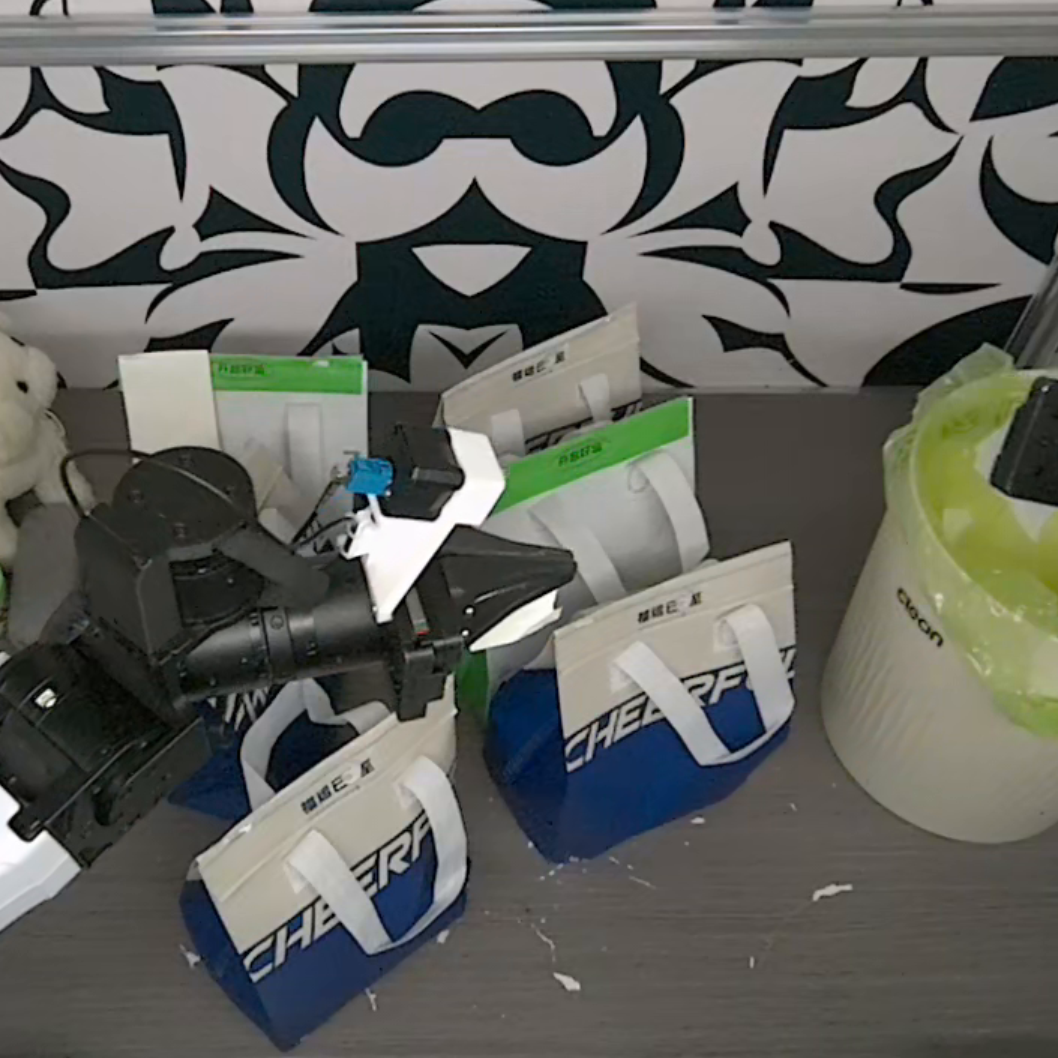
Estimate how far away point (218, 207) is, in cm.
111.2
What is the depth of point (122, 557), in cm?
43.9
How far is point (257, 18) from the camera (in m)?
0.967
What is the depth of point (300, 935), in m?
0.706
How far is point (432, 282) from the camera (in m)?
1.182
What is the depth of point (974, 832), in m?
0.924
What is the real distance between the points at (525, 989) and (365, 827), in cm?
24.4
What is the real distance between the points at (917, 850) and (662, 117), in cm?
67.4
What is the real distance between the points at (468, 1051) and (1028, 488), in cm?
54.0
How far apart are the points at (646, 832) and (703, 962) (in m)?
0.103
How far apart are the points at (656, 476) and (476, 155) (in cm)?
39.9
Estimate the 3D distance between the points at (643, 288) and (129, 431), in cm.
57.1
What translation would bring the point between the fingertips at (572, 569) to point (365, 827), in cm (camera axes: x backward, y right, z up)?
-13.3, -11.0, -16.6
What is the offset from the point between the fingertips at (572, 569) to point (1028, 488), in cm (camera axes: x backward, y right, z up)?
-3.8, 24.8, 4.1
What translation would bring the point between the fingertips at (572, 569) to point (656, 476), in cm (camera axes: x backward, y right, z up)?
-28.2, 10.1, 5.5
